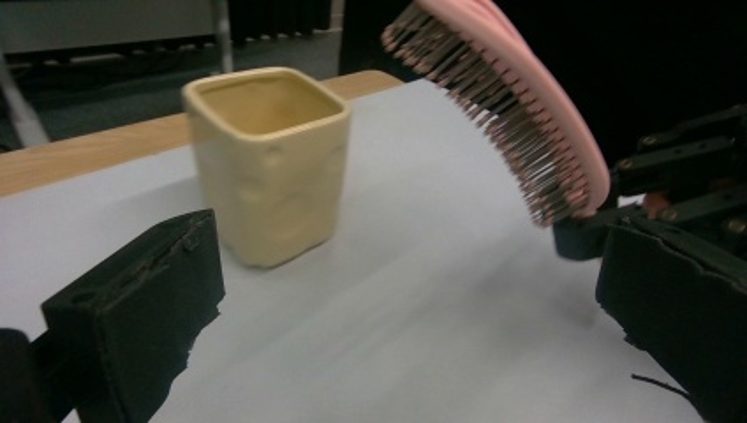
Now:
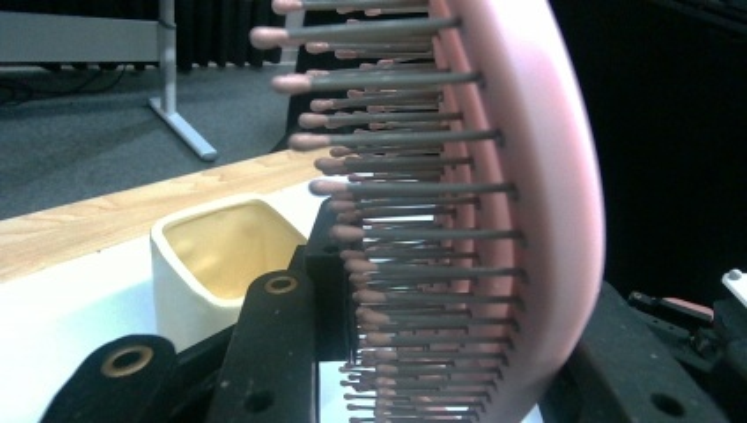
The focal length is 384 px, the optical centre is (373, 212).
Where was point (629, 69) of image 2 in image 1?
out of view
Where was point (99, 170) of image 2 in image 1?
hidden
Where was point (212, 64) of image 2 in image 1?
[265, 36]
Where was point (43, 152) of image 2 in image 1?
hidden
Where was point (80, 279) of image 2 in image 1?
[140, 174]
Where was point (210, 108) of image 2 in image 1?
hidden
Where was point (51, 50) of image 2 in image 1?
[123, 32]
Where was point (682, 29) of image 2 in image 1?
out of view
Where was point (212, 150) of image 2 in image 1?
hidden
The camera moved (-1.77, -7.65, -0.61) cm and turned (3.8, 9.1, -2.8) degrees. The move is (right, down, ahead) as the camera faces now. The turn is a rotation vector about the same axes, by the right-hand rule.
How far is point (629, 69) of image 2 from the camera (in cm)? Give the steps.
Same point in image 1: out of view, so can't triangulate
Depth by eye ≈ 76.0 cm
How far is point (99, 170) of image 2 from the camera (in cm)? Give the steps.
Same point in image 1: hidden, so can't triangulate
Depth by eye ≈ 129.0 cm
